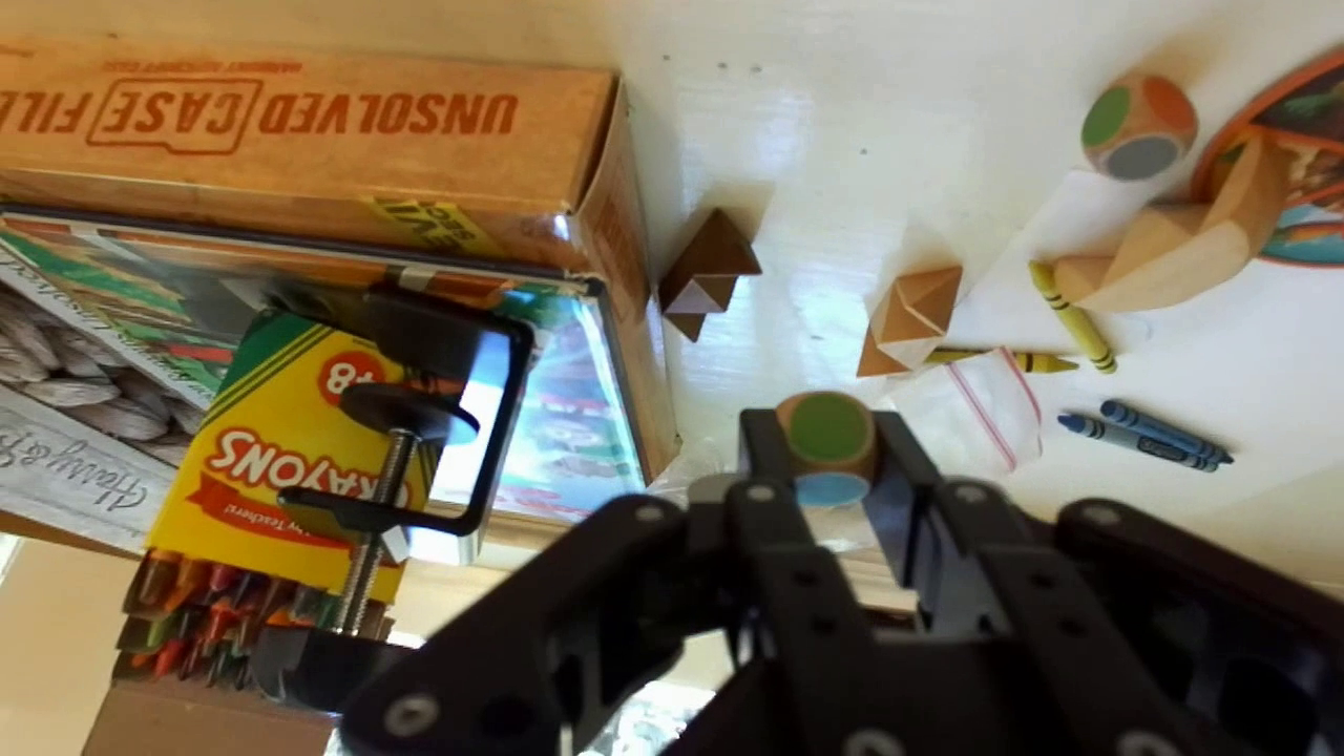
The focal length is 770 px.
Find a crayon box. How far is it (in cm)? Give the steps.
Position in the image: (277, 439)
Edges: (242, 567), (322, 325)
Size in pixels = sqrt((322 - 242)**2 + (567 - 325)**2) = 255 px
True size ~ 8.3 cm
Distance = focal length * true size / size in pixels = 770 * 8.3 / 255 = 25.1 cm
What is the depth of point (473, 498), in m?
0.222
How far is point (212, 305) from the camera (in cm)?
27.2
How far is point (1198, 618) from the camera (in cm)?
10.4
